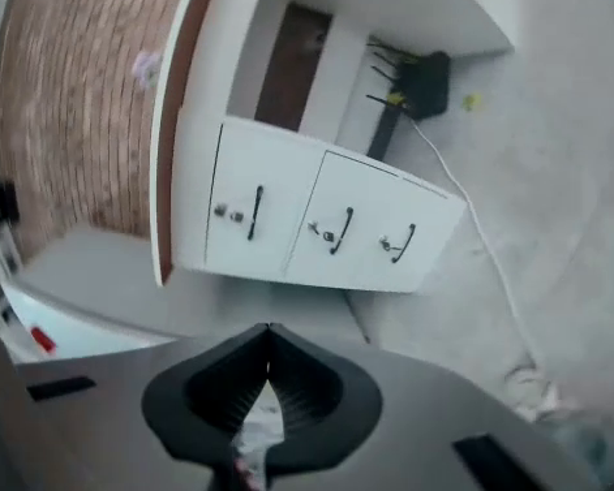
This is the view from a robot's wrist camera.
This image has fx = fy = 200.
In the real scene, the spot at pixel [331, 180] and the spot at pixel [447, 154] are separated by 490 mm, point to point.
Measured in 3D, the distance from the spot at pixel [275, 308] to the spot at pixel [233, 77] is 750 mm.
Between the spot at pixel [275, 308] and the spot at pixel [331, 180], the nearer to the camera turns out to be the spot at pixel [331, 180].
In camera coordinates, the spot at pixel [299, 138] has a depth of 316 mm.
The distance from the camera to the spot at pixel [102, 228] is 755 mm.
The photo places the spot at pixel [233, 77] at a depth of 244 mm.
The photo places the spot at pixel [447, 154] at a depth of 559 mm.
